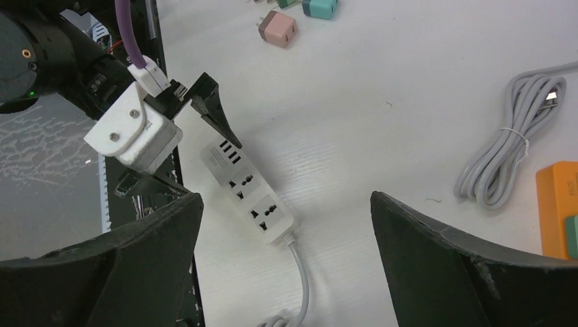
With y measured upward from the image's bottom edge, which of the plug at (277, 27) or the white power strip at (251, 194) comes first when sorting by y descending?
the plug
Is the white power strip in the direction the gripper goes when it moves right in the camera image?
no
